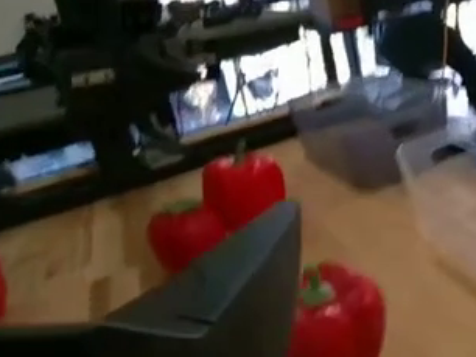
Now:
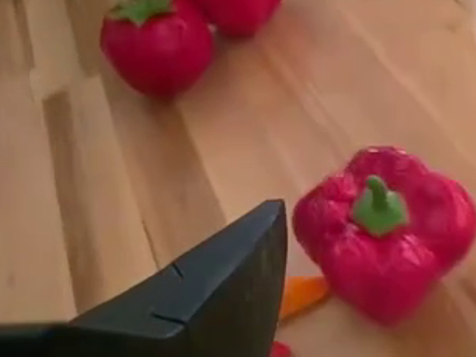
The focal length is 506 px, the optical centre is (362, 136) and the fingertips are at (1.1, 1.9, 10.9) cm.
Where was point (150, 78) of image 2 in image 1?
[176, 254]
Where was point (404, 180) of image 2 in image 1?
[332, 274]
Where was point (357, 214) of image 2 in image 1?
[301, 296]
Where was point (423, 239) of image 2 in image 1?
[342, 306]
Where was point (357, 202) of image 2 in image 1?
[301, 290]
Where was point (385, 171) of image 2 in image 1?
[321, 270]
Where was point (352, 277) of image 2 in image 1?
[298, 341]
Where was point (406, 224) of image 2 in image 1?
[332, 299]
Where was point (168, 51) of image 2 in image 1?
[193, 233]
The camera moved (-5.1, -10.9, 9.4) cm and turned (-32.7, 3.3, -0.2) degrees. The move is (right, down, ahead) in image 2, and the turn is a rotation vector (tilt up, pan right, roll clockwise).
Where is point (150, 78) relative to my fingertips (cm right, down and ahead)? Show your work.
Match in image 1: (176, 254)
Lens distortion: small
With the camera's turn undone = (176, 254) rotated by (32.7, -3.3, 0.2) degrees = (135, -45)
Disparity in y = -45 - 78 = -123 px
Pixels from centre = -45 - 136 = -181 px
Depth = (focal length * move down - pixels from centre * move ahead) / disparity = (506 * (-10.9) - (-181) * 9.4) / (-123) = (-5515.4 - (-1701.4)) / (-123) = -3814 / (-123) = 31.0 cm
Right of the camera = (x - centre x) * depth / focal length = (150 - 362) * 31.0 / 506 = -13.0 cm
Down from the camera = (y - centre y) * depth / focal length = (78 - 136) * 31.0 / 506 = -3.6 cm
From the fingertips = (right, down, depth) - fingertips = (-13.0, -3.6, 31.0) - (1.1, 1.9, 10.9) = (-14.1, -5.5, 20.1) cm
Would the fingertips close on that exact spot? no
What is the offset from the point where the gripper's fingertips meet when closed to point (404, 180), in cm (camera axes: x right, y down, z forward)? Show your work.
Match in image 1: (332, 274)
Lens distortion: small
With the camera's turn undone = (332, 274) rotated by (32.7, -3.3, 0.2) degrees = (301, -23)
Disparity in y = -23 - 180 = -203 px
Pixels from centre = -23 - 136 = -159 px
Depth = (focal length * move down - pixels from centre * move ahead) / disparity = (506 * (-10.9) - (-159) * 9.4) / (-203) = (-5515.4 - (-1494.6)) / (-203) = -4020.8 / (-203) = 19.8 cm
Right of the camera = (x - centre x) * depth / focal length = (404 - 362) * 19.8 / 506 = 1.6 cm
Down from the camera = (y - centre y) * depth / focal length = (180 - 136) * 19.8 / 506 = 1.7 cm
From the fingertips = (right, down, depth) - fingertips = (1.6, 1.7, 19.8) - (1.1, 1.9, 10.9) = (0.5, -0.2, 8.9) cm
Would the fingertips close on that exact spot? no
